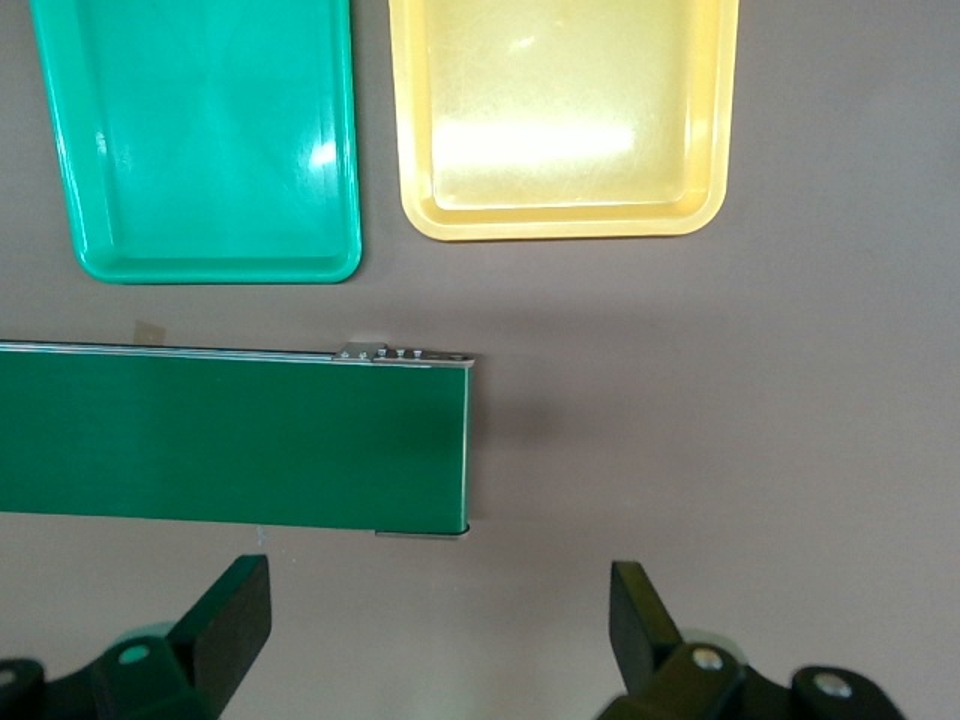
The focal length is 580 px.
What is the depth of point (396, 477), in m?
0.495
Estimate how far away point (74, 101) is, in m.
0.483
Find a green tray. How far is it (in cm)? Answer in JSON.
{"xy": [201, 113], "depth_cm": 49.3}
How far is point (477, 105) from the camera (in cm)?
48.2
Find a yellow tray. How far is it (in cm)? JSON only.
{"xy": [558, 119], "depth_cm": 48.3}
